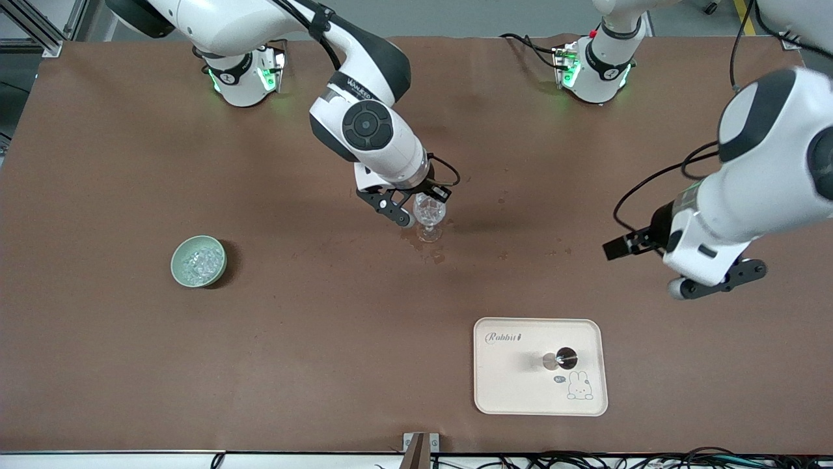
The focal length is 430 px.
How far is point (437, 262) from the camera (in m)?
1.115
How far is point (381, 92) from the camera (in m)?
0.625
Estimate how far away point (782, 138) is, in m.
0.407
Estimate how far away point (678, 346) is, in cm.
102.9
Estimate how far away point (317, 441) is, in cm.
97.2
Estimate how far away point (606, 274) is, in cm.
108.9
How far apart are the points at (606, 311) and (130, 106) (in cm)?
148.3
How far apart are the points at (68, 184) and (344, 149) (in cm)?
106.4
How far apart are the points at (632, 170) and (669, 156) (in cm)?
11.8
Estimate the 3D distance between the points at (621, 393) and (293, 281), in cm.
83.4
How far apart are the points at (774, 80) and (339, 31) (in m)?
0.529
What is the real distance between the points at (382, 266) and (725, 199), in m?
0.788
